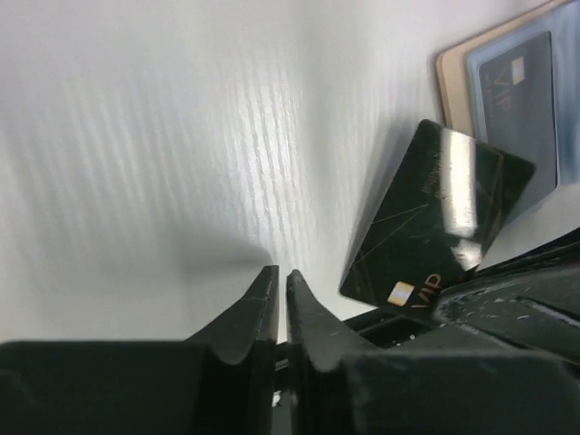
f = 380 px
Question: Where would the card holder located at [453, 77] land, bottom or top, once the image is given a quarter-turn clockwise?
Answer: Bottom

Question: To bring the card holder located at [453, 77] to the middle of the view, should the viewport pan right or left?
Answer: Right

